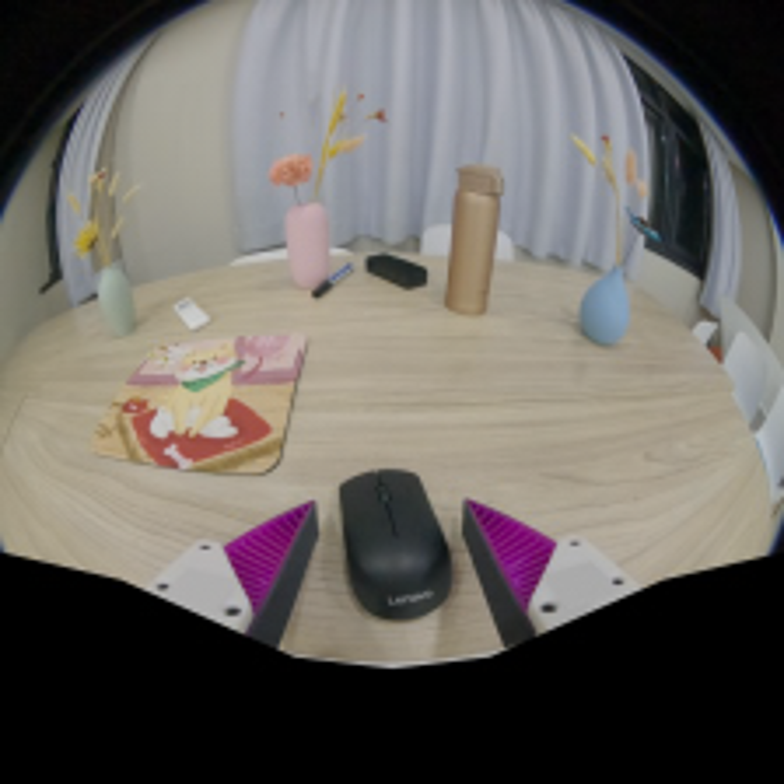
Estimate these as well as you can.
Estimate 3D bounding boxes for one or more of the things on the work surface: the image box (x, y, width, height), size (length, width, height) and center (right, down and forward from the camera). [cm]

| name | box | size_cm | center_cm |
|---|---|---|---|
| black computer mouse | [340, 469, 112, 151] | [10.1, 5.5, 3.6] | [0.0, 8.9, 16.9] |

